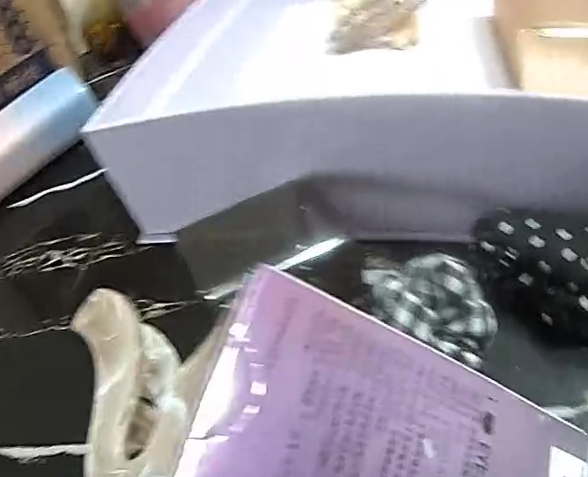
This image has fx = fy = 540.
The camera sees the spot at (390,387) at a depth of 0.092 metres.
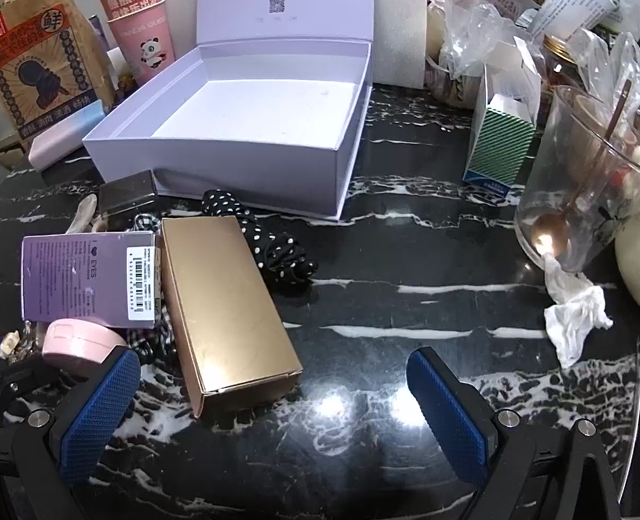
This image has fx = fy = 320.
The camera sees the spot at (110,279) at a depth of 0.141 metres.
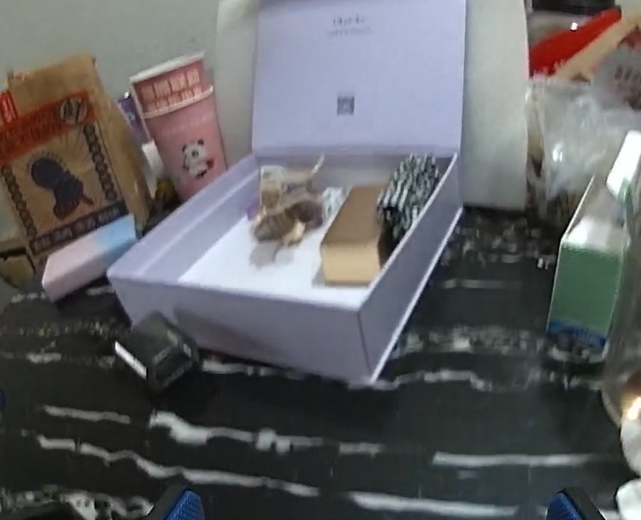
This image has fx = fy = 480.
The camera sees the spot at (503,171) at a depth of 0.392 metres.
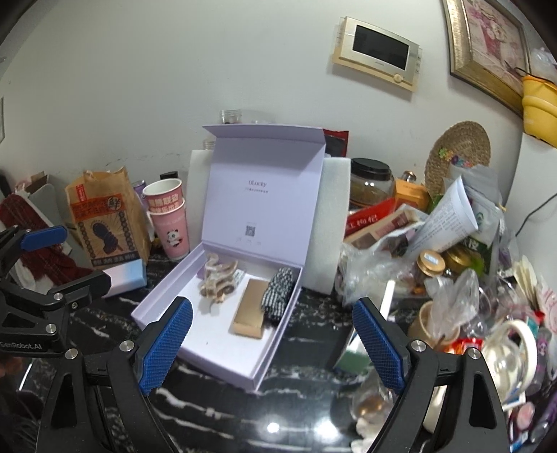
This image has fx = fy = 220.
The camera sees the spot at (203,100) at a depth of 0.533 metres.
